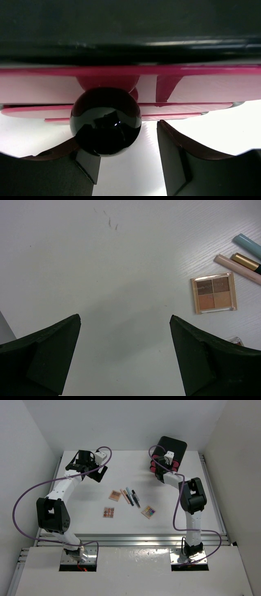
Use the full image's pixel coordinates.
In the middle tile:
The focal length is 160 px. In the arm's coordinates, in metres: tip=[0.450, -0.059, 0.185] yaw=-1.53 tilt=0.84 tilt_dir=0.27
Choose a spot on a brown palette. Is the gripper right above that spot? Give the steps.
Brown palette: at (213, 292)
Going straight down, the gripper lands at: (150, 302)
Gap right in the image ≈ 0.114 m
Gap up in the image ≈ 0.018 m
Image right, in the arm's axes = (cos(yaw), sin(yaw)) = (cos(-1.53), sin(-1.53)) = (0.041, -0.999)
Image up, in the arm's axes = (-sin(yaw), cos(yaw)) = (0.999, 0.041)
Move = gap right * image right + gap up * image up = 0.114 * (0.041, -0.999) + 0.018 * (0.999, 0.041) = (0.023, -0.113) m
Goal = tip + move = (0.450, -0.059) + (0.023, -0.113) = (0.473, -0.172) m
Distance to move = sqrt(0.023^2 + (-0.113)^2) = 0.115 m
Lined up (within 0.02 m)? 0.115 >= 0.02, so no
